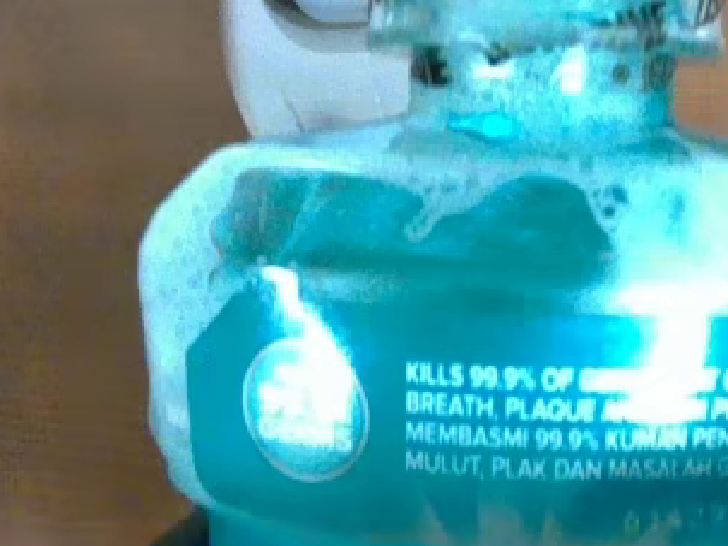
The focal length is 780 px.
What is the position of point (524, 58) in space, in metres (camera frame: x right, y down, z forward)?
(0.015, -0.019, 0.069)

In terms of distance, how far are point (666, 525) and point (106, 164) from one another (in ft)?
0.762

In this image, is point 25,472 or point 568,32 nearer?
point 568,32

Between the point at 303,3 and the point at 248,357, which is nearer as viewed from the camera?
the point at 248,357

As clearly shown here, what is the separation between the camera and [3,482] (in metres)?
0.245

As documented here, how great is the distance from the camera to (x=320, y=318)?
62 mm

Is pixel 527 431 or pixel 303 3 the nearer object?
pixel 527 431

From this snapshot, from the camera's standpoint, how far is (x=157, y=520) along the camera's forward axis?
23.0 centimetres

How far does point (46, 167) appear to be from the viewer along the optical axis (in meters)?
0.265

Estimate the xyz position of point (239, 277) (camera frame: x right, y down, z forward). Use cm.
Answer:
(-1.0, 0.0, 6.6)

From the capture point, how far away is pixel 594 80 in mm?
67

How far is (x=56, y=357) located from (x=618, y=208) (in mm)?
219

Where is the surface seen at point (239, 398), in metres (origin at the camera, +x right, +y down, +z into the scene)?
(-0.010, 0.010, 0.066)

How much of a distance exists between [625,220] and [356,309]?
0.023 meters

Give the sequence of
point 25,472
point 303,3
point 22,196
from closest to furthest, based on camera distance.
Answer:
point 303,3 → point 25,472 → point 22,196

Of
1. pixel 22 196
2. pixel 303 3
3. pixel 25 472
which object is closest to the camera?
pixel 303 3

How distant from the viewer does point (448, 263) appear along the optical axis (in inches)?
2.39

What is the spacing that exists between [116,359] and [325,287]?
0.195 metres

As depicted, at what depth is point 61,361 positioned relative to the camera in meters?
0.249

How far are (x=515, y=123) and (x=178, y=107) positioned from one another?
0.203m

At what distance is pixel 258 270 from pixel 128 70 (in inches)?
8.61

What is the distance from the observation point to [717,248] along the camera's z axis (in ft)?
0.189

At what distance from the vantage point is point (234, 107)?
25.1 centimetres
